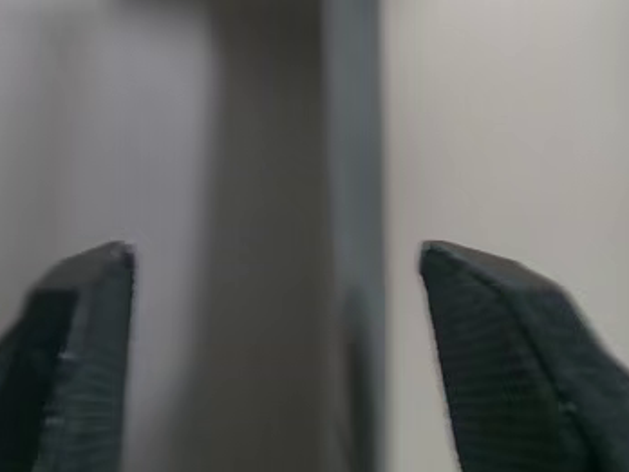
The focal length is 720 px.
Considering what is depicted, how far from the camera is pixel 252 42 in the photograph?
0.512 feet

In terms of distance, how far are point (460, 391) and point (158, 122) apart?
0.274 feet

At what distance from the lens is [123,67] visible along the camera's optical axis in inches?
5.77

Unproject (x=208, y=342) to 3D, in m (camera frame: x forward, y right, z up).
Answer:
(0.128, -0.019, -0.019)

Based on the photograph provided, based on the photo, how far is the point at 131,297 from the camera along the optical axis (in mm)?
104

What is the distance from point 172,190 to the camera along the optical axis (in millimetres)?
140

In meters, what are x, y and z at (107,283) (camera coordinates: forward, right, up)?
(0.083, -0.025, -0.006)

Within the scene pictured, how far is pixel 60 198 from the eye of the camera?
134mm

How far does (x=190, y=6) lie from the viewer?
0.511 ft

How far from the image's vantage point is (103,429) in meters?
0.07

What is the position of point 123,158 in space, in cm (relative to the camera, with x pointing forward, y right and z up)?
(14.0, -3.8, 1.6)

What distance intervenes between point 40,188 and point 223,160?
37 mm

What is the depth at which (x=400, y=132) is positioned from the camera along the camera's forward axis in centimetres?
15.8

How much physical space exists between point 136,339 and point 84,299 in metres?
0.05

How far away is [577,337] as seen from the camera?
7.6cm

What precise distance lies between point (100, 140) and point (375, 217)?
2.28 inches

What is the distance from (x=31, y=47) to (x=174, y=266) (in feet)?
0.19
